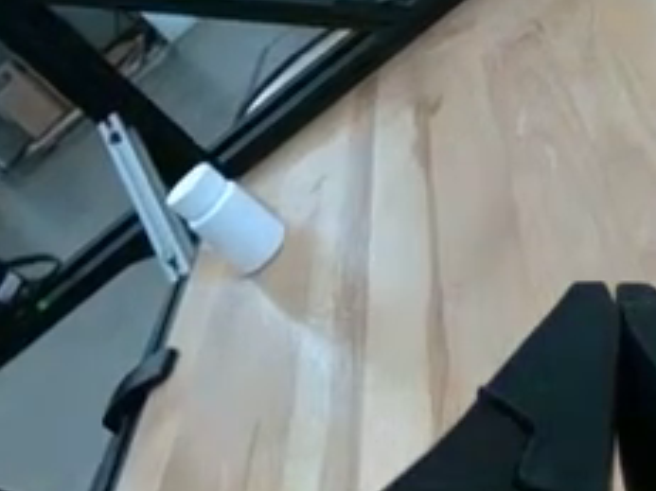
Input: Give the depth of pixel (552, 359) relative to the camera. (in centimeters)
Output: 8.0 centimeters
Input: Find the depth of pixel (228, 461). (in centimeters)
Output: 47.8 centimeters
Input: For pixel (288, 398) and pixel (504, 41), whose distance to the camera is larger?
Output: pixel (504, 41)
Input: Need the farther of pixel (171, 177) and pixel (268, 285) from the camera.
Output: pixel (171, 177)
